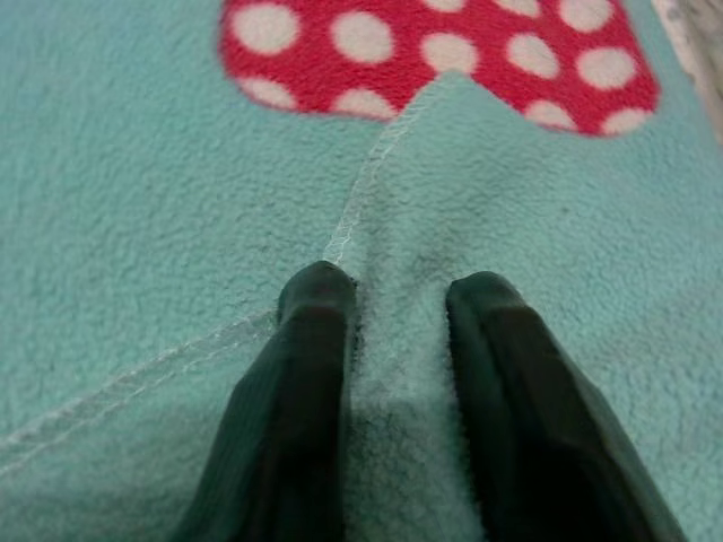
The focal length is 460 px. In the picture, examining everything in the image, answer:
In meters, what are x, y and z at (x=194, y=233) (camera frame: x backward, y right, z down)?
(-0.096, -0.035, -0.007)

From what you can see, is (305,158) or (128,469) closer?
(128,469)

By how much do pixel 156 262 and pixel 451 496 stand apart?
0.070 meters

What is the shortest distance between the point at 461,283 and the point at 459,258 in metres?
0.010

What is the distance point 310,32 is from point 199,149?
4.3cm

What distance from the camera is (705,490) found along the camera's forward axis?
0.090m

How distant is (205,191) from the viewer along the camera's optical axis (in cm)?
9.8

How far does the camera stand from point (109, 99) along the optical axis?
0.098 metres

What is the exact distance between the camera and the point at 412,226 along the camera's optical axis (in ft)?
0.337

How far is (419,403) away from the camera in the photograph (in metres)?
0.083

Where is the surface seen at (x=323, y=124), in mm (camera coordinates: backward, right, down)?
(-109, -9, -34)

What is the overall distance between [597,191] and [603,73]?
0.044 m

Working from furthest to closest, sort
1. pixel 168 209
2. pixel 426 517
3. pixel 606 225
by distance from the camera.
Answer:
pixel 606 225, pixel 168 209, pixel 426 517

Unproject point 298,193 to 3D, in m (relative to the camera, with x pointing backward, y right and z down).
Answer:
(-0.104, -0.014, -0.016)

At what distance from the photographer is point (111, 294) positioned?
88mm

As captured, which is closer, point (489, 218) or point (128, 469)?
point (128, 469)

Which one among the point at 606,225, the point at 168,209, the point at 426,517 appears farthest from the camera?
the point at 606,225

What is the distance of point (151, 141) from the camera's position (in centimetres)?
9.8

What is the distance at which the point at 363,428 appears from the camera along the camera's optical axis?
81 millimetres

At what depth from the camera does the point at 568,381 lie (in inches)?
2.52

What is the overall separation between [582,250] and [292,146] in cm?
7.3

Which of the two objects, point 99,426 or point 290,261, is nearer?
point 99,426

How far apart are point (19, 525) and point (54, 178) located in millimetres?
60
